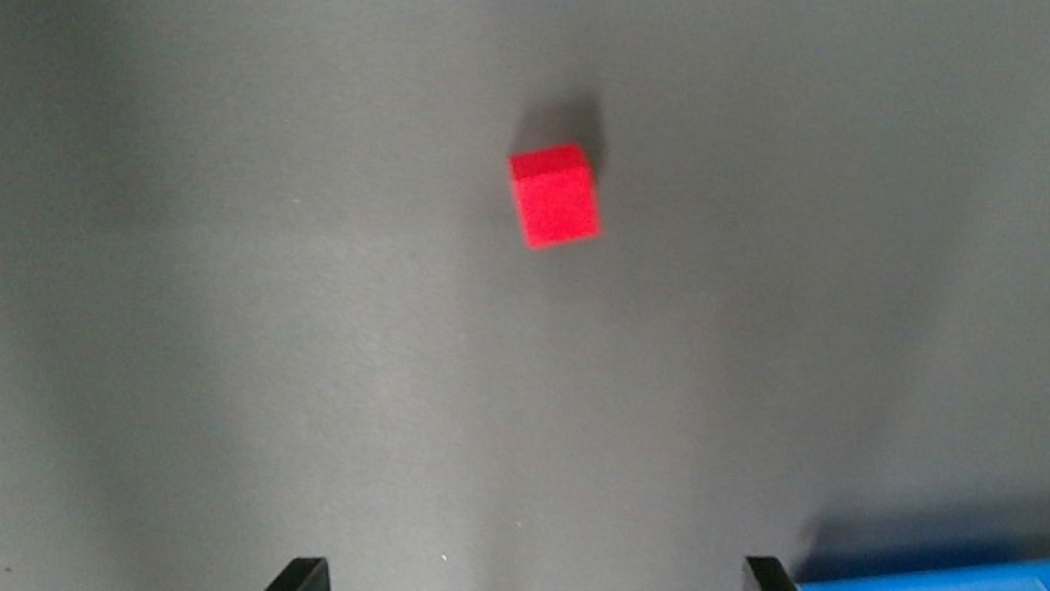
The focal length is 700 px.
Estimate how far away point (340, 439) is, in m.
0.432
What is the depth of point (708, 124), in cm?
34.8
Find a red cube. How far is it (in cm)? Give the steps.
Position in the image: (554, 184)
Edges: (546, 148), (564, 241)
Span in the image = sqrt((564 - 546)**2 + (241 - 148)**2) = 95 px
Actual span ~ 4.6 cm
Distance = focal length * actual span / span in the image = 700 * 4.6 / 95 = 33.9 cm
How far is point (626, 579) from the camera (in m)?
0.549
